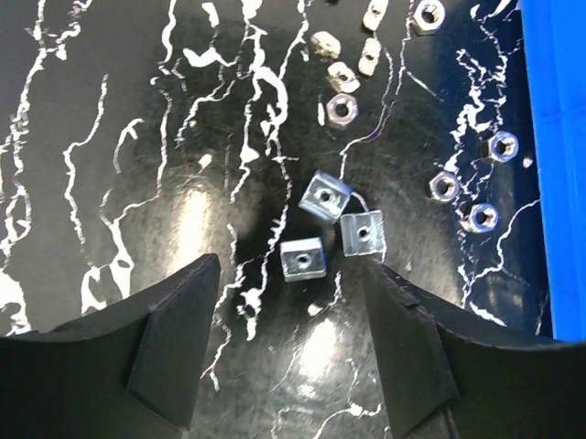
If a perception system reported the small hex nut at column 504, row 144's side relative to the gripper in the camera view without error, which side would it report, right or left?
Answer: right
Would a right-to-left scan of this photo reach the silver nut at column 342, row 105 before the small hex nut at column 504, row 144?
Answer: no
